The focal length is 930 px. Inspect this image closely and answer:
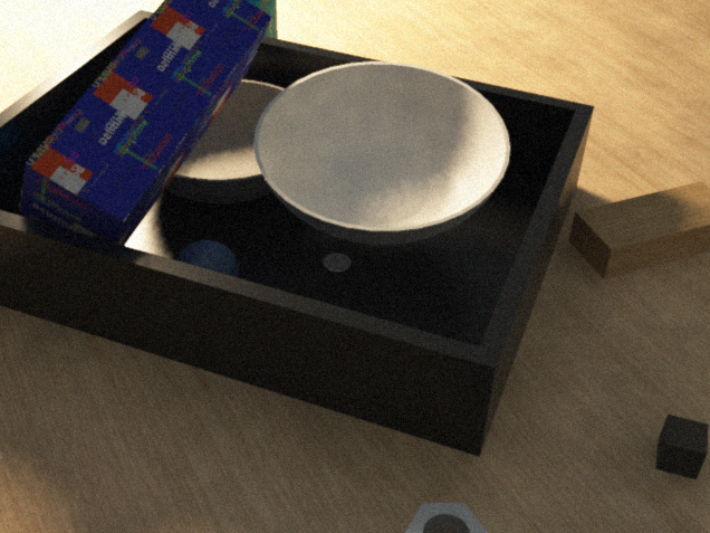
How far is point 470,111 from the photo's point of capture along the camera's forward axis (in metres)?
0.687

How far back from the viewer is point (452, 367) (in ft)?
1.661

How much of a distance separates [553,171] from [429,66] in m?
0.305

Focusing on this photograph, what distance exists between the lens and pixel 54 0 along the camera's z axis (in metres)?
0.995

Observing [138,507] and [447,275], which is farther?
[447,275]

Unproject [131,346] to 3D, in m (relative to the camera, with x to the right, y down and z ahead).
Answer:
(-0.145, 0.052, 0.605)

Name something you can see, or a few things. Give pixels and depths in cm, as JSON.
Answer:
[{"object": "coin", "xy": [337, 263], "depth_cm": 66.7}, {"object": "bowl", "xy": [381, 151], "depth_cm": 70.8}, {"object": "box", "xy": [142, 117], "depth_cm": 59.9}, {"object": "cube", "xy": [682, 447], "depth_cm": 52.2}]

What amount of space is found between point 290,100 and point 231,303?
0.670ft

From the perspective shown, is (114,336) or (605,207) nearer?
(114,336)

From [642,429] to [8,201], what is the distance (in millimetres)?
475

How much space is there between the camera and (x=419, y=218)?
2.166 feet

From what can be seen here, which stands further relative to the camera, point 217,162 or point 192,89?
point 217,162

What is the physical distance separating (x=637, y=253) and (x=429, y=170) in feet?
0.537

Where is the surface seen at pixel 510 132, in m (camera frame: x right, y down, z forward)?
(0.124, -0.107, 0.737)

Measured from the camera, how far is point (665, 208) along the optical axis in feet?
2.266

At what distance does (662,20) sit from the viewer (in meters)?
1.004

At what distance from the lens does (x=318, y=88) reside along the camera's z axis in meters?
0.699

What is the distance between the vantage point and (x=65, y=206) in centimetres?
57.4
